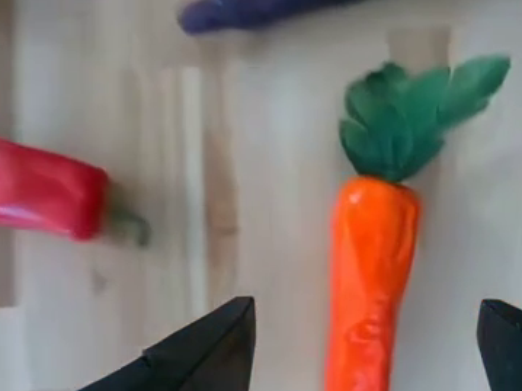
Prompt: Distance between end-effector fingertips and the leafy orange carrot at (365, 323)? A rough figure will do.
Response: 9 cm

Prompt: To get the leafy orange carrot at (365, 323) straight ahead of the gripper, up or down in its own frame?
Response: down

